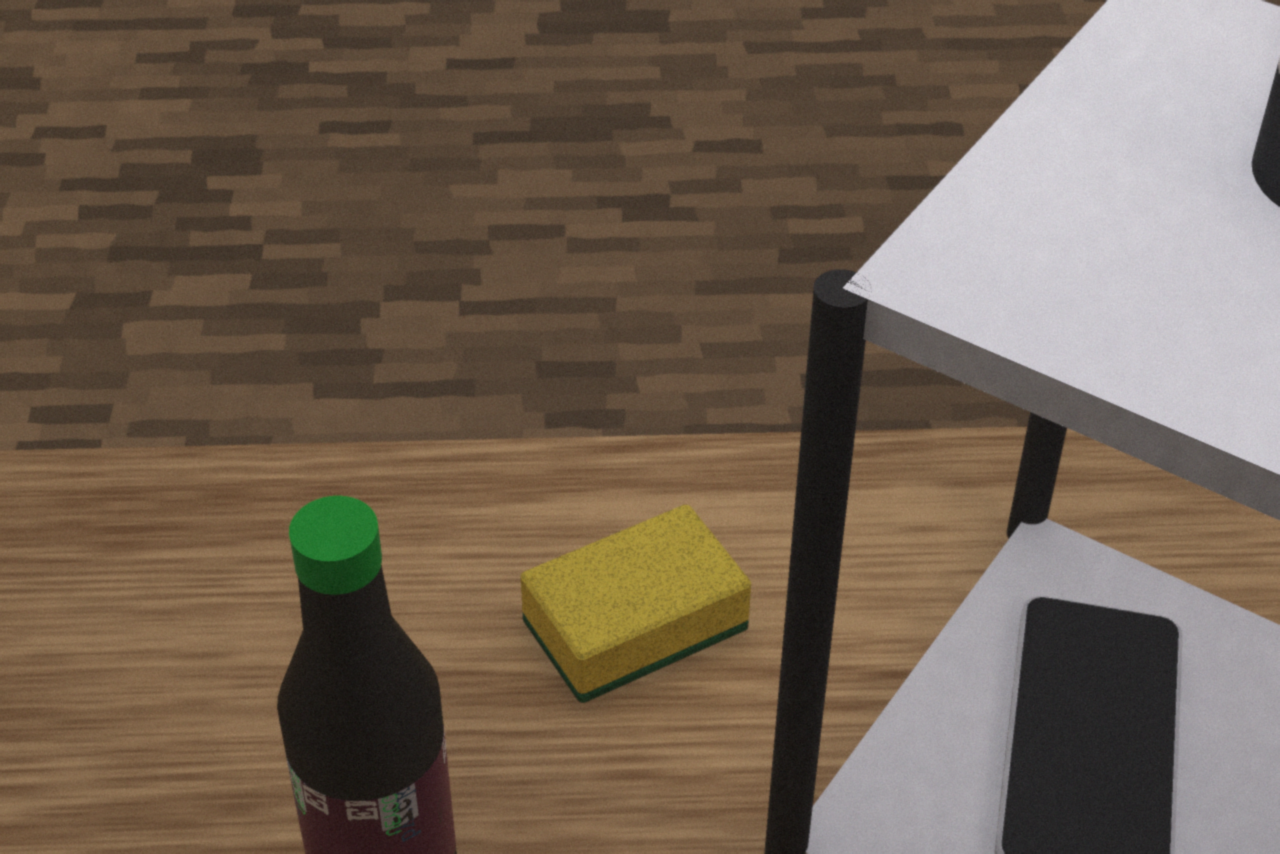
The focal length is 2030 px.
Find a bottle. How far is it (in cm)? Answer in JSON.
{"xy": [359, 700], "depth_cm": 71.9}
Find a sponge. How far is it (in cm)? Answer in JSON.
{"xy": [635, 602], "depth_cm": 92.0}
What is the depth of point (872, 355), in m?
2.45
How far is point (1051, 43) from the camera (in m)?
2.92
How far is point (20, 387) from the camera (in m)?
2.40
